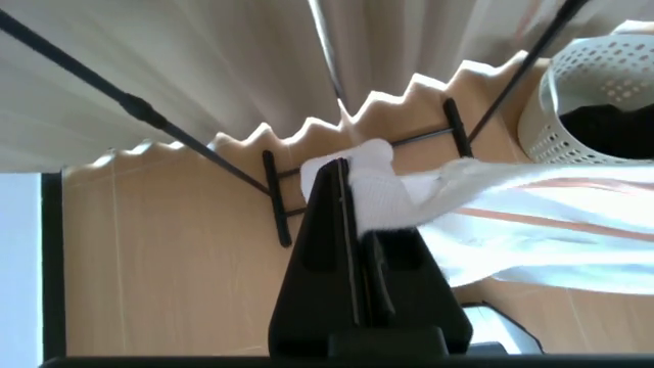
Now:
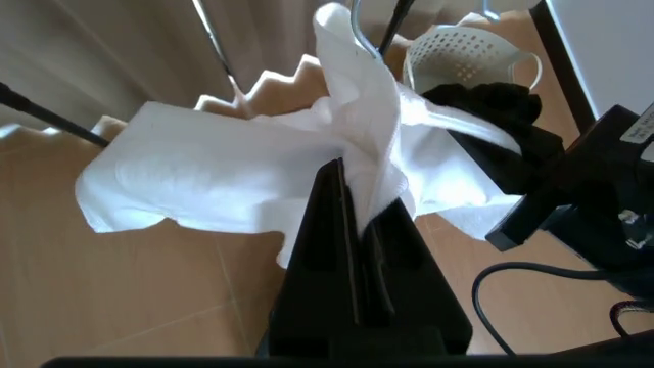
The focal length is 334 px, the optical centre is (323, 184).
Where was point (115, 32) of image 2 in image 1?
[241, 55]
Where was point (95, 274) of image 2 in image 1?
[199, 283]
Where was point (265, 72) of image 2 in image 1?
[372, 93]
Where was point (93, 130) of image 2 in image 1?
[209, 145]
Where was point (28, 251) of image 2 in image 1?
[149, 254]
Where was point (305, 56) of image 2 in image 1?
[415, 76]
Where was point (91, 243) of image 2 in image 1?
[198, 253]
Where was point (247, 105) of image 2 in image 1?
[352, 128]
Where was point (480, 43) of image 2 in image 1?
[649, 53]
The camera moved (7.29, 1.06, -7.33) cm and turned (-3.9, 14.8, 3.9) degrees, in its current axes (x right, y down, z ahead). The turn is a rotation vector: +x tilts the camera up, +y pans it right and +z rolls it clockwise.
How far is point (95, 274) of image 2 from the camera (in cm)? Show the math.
Same point in image 1: (199, 283)
Lens distortion: small
Corrected for the turn = (199, 283) rotated by (3.9, -14.8, -3.9) degrees = (99, 283)
Shift in y = 283 − 274 = 9 px, too small to triangulate
Depth ≈ 125.6 cm
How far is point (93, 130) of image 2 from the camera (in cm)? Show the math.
Same point in image 1: (209, 145)
Lens distortion: small
Corrected for the turn = (209, 145) rotated by (3.9, -14.8, -3.9) degrees = (95, 127)
Shift in y = 127 − 130 = -3 px, too small to triangulate
Depth ≈ 129.6 cm
